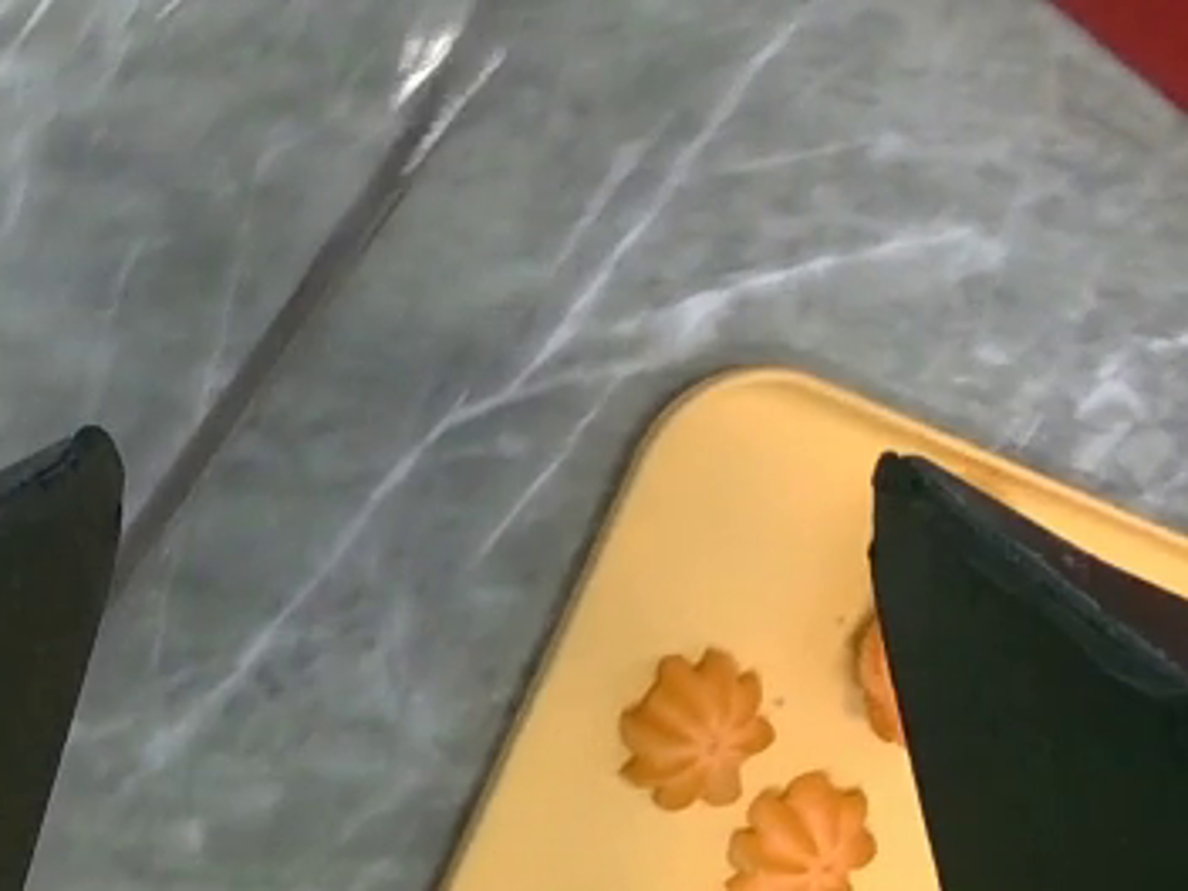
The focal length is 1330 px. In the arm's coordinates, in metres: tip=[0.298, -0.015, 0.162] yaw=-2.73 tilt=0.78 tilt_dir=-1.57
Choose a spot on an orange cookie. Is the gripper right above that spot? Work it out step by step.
Orange cookie: pixel (693, 730)
Spot straight below the gripper: (265, 284)
Gap right in the image: about 0.104 m
Gap up in the image: about -0.120 m
Image right, in the arm's axes = (cos(yaw), sin(yaw)) = (cos(-2.73), sin(-2.73)) = (-0.916, -0.400)
Image up, in the arm's axes = (-sin(yaw), cos(yaw)) = (0.400, -0.916)
Move = gap right * image right + gap up * image up = 0.104 * (-0.916, -0.400) + (-0.120) * (0.400, -0.916) = (-0.143, 0.068) m
New position = tip + move = (0.298, -0.015) + (-0.143, 0.068) = (0.155, 0.053) m
Distance to move = sqrt((-0.143)^2 + 0.068^2) = 0.158 m
Lined up (within 0.02 m)? 0.158 >= 0.02, so no
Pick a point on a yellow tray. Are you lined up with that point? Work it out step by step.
Yellow tray: pixel (730, 548)
Spot straight below the gripper: (265, 284)
Gap right in the image: about 0.116 m
Gap up in the image: about -0.074 m
Image right, in the arm's axes = (cos(yaw), sin(yaw)) = (cos(-2.73), sin(-2.73)) = (-0.916, -0.400)
Image up, in the arm's axes = (-sin(yaw), cos(yaw)) = (0.400, -0.916)
Move = gap right * image right + gap up * image up = 0.116 * (-0.916, -0.400) + (-0.074) * (0.400, -0.916) = (-0.136, 0.021) m
New position = tip + move = (0.298, -0.015) + (-0.136, 0.021) = (0.162, 0.006) m
Distance to move = sqrt((-0.136)^2 + 0.021^2) = 0.138 m
Lined up (within 0.02 m)? 0.138 >= 0.02, so no
